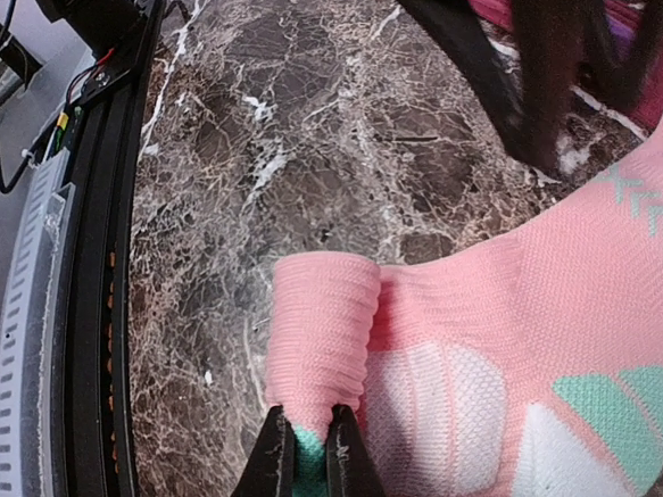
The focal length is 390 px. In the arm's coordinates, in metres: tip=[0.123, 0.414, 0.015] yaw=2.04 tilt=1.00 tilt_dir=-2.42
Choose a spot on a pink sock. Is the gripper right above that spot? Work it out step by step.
Pink sock: pixel (514, 365)
Spot straight below the gripper: (333, 422)
Offset right in the image ≈ 0.053 m
Offset up in the image ≈ 0.010 m
Image right, in the arm's axes = (cos(yaw), sin(yaw)) = (cos(2.04), sin(2.04)) = (-0.452, 0.892)
Image up, in the arm's axes = (-sin(yaw), cos(yaw)) = (-0.892, -0.452)
Move = offset right * image right + offset up * image up = 0.053 * (-0.452, 0.892) + 0.010 * (-0.892, -0.452) = (-0.033, 0.043) m
Goal = tip + move = (0.123, 0.414) + (-0.033, 0.043) = (0.090, 0.457) m
Distance to move = sqrt((-0.033)^2 + 0.043^2) = 0.054 m
Lined up (within 0.02 m)? 0.054 >= 0.02, so no
